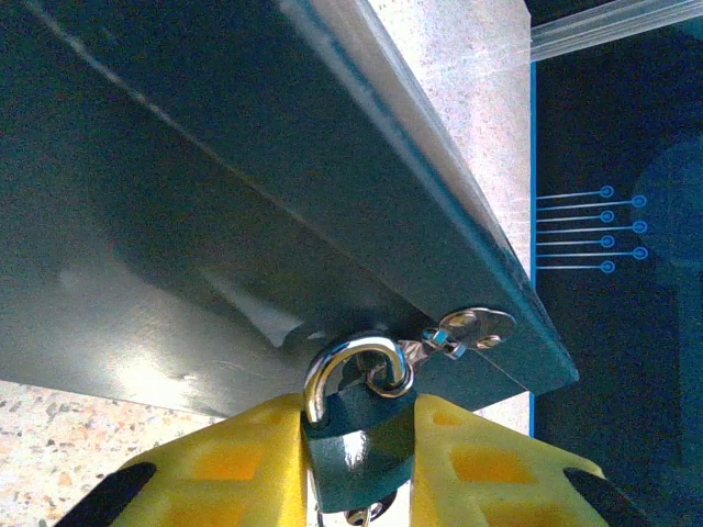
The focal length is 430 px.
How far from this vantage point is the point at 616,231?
0.604 metres

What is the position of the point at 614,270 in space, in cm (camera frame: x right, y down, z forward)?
(37.2, 1.1, 60.0)

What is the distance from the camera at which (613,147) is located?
0.621 meters

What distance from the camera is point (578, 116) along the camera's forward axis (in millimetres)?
654

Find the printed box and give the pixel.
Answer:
(219, 198)

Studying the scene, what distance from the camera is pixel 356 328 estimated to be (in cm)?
8.4

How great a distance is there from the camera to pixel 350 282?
0.071 metres

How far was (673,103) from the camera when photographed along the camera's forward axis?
584mm

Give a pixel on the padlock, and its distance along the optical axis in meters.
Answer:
(356, 439), 0.079 meters

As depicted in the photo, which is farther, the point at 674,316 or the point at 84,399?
the point at 674,316

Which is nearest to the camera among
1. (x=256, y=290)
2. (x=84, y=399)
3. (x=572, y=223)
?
(x=256, y=290)

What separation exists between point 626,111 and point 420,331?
69.6cm

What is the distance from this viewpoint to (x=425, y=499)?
68mm

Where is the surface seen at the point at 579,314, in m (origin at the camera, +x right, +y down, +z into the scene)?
(0.332, 0.075, 0.618)

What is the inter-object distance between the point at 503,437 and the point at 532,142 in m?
0.695

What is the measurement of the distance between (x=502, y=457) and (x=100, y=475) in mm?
131

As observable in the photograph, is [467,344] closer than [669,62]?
Yes

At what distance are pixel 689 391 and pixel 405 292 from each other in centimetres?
64.6

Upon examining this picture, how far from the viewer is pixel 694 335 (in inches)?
21.26
